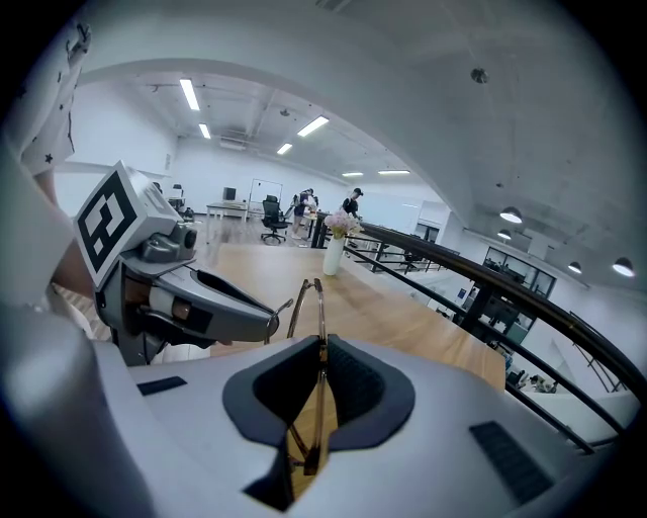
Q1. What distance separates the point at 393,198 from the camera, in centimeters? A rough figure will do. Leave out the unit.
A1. 497

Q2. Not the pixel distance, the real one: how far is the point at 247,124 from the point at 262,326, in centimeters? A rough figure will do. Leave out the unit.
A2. 592

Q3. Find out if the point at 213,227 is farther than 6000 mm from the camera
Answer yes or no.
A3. No.

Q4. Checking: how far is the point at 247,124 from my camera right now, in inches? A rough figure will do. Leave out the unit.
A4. 139

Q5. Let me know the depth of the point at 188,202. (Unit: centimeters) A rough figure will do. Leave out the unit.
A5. 425

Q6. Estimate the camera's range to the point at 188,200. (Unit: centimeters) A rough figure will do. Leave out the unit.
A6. 422

